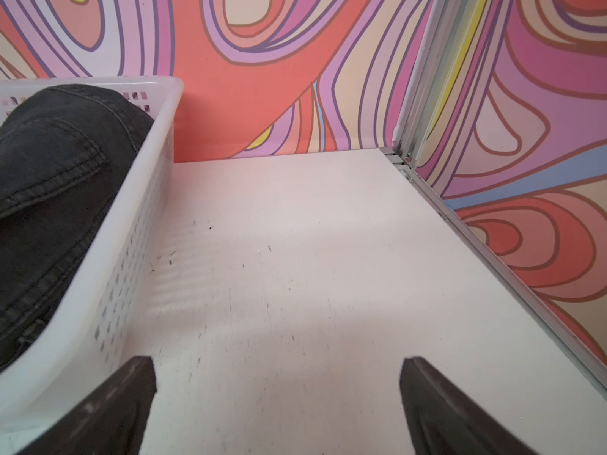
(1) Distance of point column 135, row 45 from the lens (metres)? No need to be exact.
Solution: around 0.32 metres
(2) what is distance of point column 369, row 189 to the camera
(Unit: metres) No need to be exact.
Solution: around 0.35 metres
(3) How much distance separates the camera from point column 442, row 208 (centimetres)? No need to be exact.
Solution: around 37 centimetres
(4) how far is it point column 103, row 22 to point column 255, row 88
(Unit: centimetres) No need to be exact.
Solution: around 20 centimetres
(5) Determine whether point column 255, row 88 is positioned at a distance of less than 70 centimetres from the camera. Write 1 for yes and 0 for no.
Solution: 1
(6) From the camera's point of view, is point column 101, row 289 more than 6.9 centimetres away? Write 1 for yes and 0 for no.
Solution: 1
